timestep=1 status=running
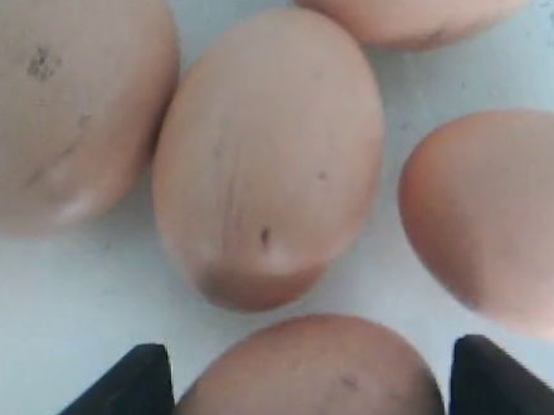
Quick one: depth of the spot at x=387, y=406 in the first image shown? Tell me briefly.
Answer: Its depth is about 9.7 cm.
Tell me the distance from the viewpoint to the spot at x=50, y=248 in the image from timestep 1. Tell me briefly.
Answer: It's 14.5 cm away.
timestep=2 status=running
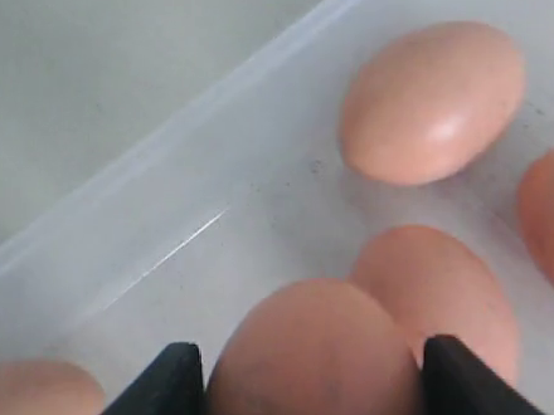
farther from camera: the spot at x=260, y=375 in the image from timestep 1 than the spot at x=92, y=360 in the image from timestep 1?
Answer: nope
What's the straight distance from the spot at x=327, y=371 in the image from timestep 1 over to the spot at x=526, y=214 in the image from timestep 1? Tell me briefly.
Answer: It's about 4.2 cm.
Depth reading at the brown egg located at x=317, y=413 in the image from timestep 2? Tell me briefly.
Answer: 10.0 cm from the camera.
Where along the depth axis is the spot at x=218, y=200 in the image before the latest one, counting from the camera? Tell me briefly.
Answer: 10.3 cm from the camera.
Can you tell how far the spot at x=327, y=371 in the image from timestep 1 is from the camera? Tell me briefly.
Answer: Looks like 9.8 cm.
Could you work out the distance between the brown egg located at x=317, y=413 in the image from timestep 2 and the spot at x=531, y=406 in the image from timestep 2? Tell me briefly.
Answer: Best guess: 3.3 cm.
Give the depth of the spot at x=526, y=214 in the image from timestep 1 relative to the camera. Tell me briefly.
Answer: It's roughly 10.3 cm from the lens.
